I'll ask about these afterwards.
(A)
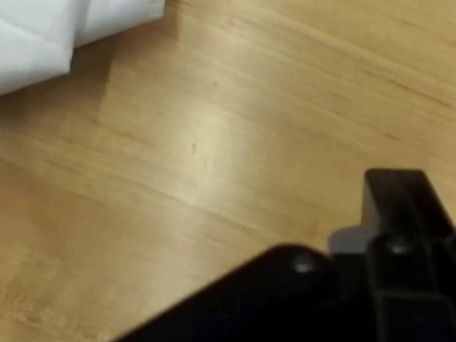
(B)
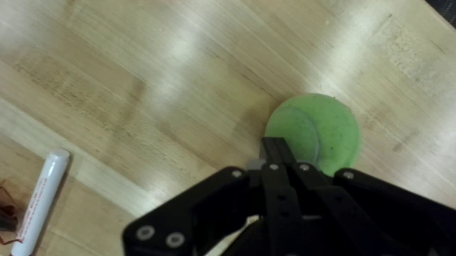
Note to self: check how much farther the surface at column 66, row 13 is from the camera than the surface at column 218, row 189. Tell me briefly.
Close to 89 millimeters.
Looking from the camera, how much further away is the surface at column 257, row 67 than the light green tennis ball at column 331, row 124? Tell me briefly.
By about 46 millimeters.
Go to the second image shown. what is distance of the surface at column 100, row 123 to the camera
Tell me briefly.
Estimated at 213 millimeters.
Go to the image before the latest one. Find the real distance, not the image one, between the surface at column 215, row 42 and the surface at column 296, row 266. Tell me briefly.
I'd say 164 millimeters.
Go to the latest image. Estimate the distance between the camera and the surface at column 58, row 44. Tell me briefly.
200 millimeters.
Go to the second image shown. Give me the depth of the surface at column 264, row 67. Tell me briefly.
Roughly 206 millimeters.
